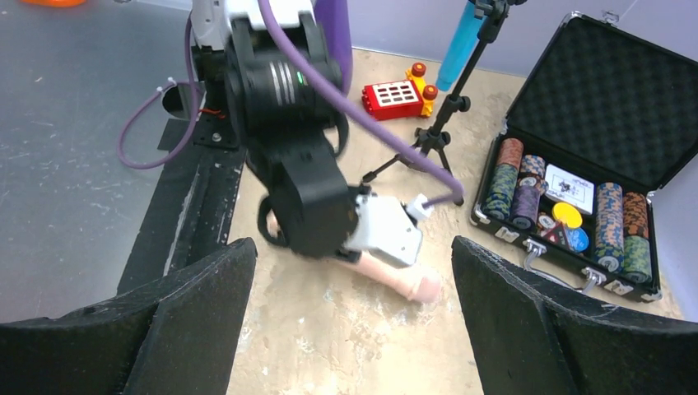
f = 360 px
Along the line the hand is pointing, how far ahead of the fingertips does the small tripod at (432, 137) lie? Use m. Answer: 0.352 meters
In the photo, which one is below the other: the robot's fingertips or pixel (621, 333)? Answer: Pixel (621, 333)
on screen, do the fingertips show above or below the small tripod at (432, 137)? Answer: Below
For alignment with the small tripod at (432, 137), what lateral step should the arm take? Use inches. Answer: Right by 4.6 inches
